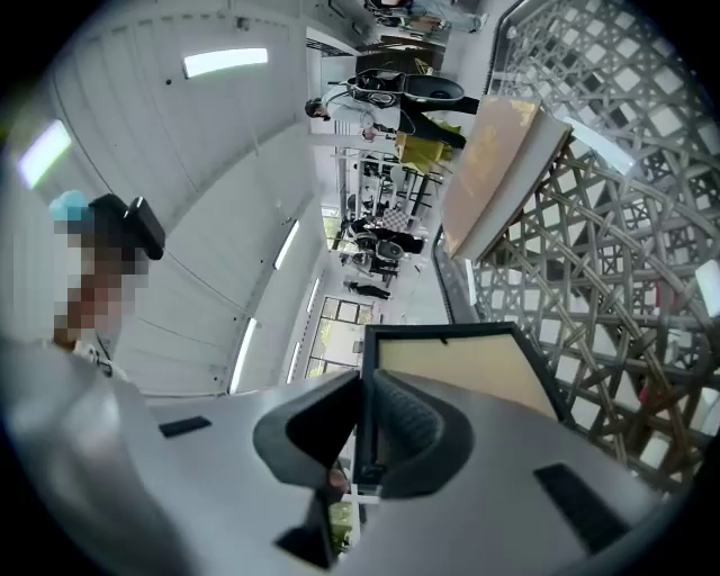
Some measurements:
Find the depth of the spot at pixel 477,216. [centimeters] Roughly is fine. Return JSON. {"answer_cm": 18}
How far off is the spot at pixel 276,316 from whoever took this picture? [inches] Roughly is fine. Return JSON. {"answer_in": 142}
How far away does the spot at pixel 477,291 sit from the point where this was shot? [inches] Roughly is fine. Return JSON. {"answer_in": 9}
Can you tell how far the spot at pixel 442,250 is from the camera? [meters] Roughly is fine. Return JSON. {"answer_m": 0.39}
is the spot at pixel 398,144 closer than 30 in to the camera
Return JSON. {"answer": false}
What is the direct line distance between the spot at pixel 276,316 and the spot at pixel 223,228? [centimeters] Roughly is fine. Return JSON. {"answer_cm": 232}
